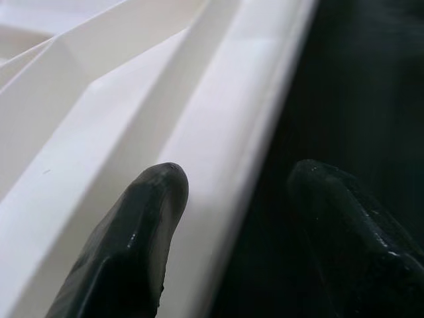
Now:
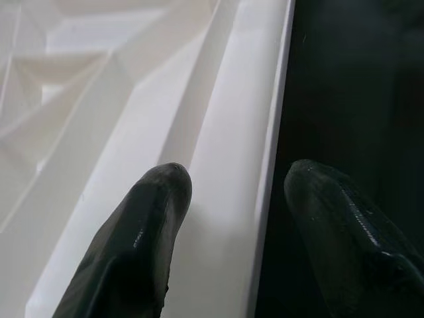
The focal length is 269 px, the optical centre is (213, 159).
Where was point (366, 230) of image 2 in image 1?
on the gripper
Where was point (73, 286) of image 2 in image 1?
on the gripper
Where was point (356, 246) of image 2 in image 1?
on the gripper
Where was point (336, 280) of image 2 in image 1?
on the gripper
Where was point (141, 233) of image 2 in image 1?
on the gripper
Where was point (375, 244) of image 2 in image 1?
on the gripper
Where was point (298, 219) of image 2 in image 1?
on the gripper
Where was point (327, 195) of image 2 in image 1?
on the gripper
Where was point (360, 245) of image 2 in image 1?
on the gripper
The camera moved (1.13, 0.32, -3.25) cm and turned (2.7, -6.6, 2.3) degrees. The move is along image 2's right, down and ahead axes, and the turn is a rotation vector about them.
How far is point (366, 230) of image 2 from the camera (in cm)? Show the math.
In image 1: it moves with the camera, so can't triangulate
Estimated depth ≈ 5.9 cm
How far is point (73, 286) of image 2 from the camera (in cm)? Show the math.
In image 1: it moves with the camera, so can't triangulate
Estimated depth ≈ 5.8 cm
